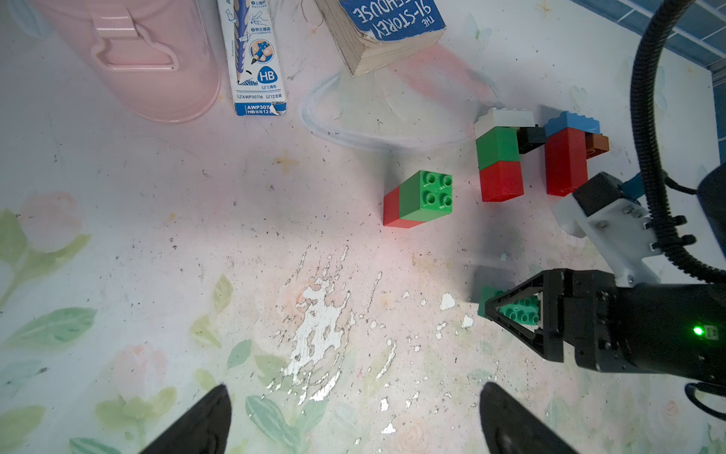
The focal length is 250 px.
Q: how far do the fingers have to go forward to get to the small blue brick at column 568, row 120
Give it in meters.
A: Approx. 0.306 m.
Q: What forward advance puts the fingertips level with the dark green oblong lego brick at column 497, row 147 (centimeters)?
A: 25.3 cm ahead.
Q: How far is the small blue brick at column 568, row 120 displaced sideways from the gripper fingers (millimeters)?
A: It's 283 mm to the right.
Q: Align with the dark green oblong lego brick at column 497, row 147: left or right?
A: Confirmed: right.
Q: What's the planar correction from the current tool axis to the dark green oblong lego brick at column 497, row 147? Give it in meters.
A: The gripper should go 0.169 m to the right and 0.046 m up.
